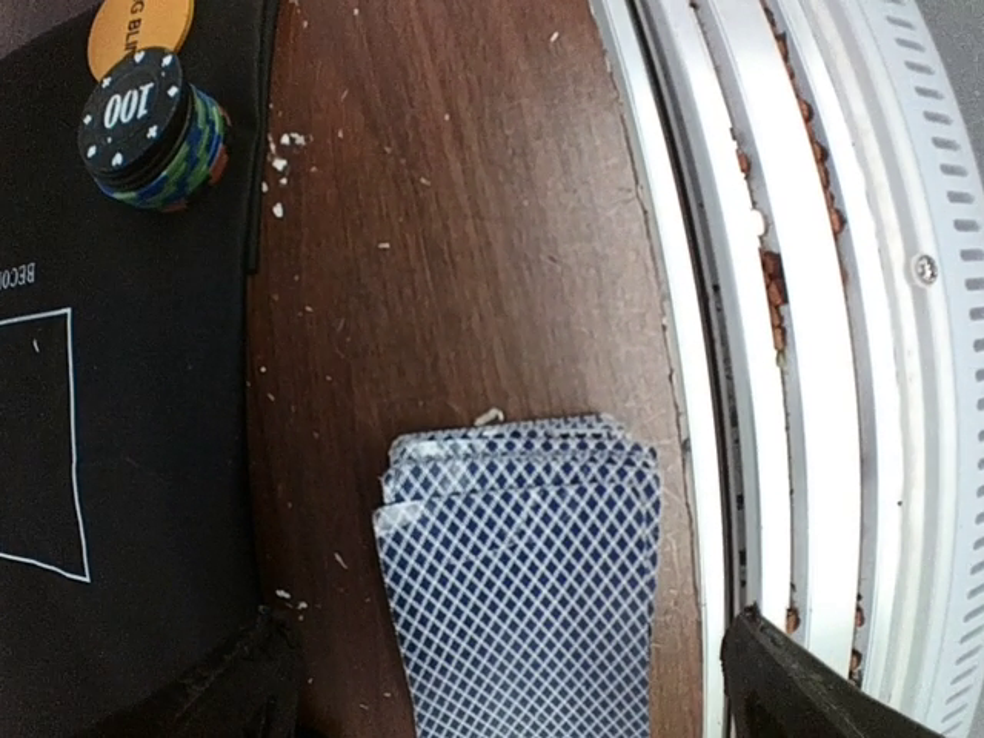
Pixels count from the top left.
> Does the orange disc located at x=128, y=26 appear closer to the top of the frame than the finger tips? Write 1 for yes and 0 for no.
1.
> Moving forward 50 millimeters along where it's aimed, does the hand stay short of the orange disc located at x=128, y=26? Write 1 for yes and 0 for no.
1
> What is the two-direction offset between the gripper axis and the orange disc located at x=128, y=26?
Left: 0.138 meters and up: 0.152 meters.
